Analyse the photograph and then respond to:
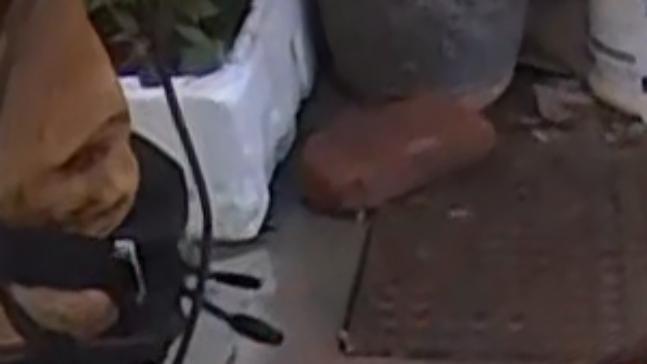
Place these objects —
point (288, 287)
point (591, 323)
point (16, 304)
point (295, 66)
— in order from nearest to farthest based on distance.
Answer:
point (16, 304)
point (591, 323)
point (288, 287)
point (295, 66)

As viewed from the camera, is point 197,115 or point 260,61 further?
point 260,61

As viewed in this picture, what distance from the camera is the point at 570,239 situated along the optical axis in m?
1.412

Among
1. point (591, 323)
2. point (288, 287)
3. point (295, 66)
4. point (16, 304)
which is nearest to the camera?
point (16, 304)

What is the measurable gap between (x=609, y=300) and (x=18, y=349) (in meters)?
0.772

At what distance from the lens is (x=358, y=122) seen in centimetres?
156.5

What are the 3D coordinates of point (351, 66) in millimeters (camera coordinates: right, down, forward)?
(32, -131, 1568)

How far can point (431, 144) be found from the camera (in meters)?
1.558

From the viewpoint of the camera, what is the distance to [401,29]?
1570 mm

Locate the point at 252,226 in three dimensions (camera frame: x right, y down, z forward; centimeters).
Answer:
(-7.5, 4.7, 145.8)

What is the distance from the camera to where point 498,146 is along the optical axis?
1617 mm

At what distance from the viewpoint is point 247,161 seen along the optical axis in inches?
56.60

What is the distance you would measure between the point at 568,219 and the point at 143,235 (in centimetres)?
77.9

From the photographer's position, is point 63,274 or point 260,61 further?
point 260,61

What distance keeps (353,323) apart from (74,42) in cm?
67.2

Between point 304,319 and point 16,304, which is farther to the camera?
point 304,319

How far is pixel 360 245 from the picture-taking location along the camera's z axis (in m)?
1.461

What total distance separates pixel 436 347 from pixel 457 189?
0.293 metres

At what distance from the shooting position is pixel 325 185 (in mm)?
1497

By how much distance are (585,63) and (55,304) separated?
1143mm

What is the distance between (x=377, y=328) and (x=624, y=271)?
0.811 ft

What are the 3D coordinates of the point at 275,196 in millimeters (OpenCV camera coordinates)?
(-53, 16, 1551)

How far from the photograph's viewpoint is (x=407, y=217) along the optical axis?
1.456 m
